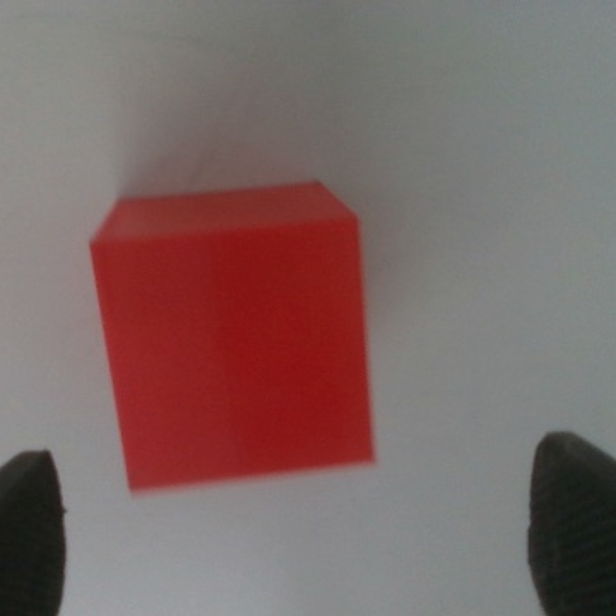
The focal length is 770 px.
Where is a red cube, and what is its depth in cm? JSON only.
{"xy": [231, 337], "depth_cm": 13.8}
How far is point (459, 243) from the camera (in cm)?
19.4
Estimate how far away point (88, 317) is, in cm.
18.9
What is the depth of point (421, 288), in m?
0.196
